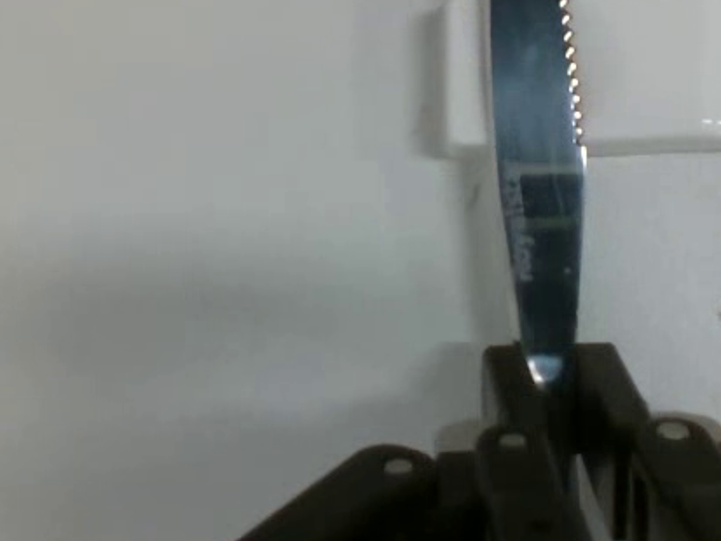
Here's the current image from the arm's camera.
**Is the spot at (6, 131) nearer to the camera than the spot at (528, 515), or the other way round?**
The spot at (528, 515).

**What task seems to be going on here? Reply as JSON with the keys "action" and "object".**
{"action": "holding or moving with a gripper", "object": "knife"}

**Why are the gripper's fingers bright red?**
They aren't red; they're black.

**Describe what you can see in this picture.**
A black gripper is holding a shiny metal knife with a partly serrated edge over a pale surface, with a white object at the upper right.

**So how far away from us is the knife located at (536, 130) in this picture?**
18.7 cm.

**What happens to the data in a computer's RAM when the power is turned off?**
It is normally lost, because ordinary RAM needs power to keep its contents.

